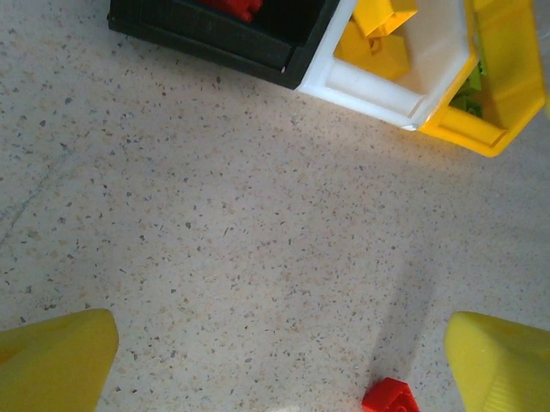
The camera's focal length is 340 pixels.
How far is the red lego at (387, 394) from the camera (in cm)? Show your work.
Actual size ≈ 3.3 cm
Edges: (365, 394), (412, 394)
Apparent size = 412 - 365 = 47 px
Distance = focal length · actual size / apparent size = 340 · 3.3 / 47 = 23.9 cm
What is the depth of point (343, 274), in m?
0.257
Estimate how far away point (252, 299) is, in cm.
21.8
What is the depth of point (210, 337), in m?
0.201
